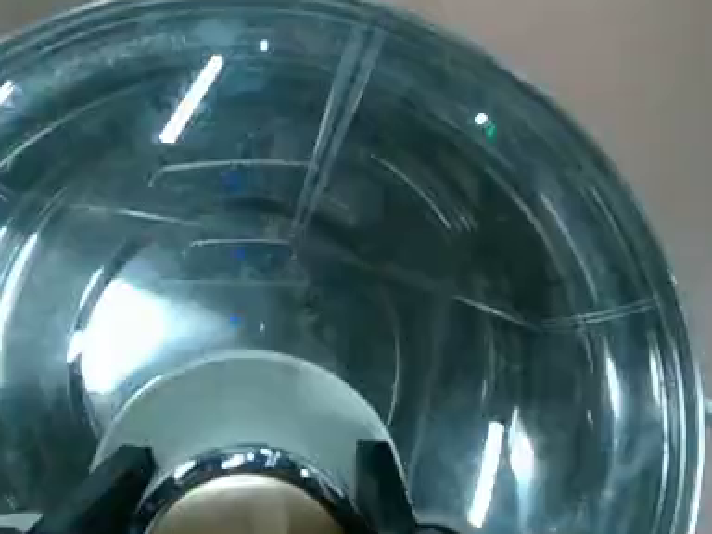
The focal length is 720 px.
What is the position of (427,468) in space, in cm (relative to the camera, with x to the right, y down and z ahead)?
(2.4, 6.8, 24.8)

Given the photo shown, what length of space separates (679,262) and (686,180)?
3.7 cm

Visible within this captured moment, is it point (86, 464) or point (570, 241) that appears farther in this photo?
point (86, 464)

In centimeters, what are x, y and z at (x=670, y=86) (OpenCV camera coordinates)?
(14.1, -8.2, 33.4)

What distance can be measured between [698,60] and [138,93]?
260 millimetres

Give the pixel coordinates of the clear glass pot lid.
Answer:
(253,232)

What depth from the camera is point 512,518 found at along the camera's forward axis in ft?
0.73

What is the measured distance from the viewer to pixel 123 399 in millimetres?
203

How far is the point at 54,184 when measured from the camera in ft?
0.67

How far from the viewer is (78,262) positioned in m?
0.24

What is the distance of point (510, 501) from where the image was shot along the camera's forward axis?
0.23 m

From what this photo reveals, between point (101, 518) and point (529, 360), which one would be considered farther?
point (529, 360)

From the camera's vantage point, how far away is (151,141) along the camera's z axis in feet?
0.70

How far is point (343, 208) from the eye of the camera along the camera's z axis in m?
0.26

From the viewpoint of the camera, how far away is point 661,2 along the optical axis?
0.33m

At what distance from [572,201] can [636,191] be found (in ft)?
0.50

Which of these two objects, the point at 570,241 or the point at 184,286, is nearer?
the point at 570,241

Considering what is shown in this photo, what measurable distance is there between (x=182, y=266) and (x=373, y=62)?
11.1 cm
